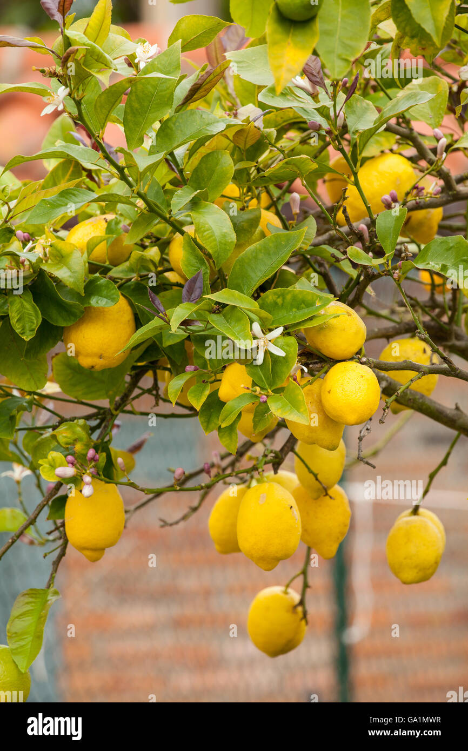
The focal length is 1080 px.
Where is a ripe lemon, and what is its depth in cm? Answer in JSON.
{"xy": [268, 525], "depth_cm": 101.2}
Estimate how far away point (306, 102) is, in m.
0.911
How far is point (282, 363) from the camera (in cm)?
87.6
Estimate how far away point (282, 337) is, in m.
0.871
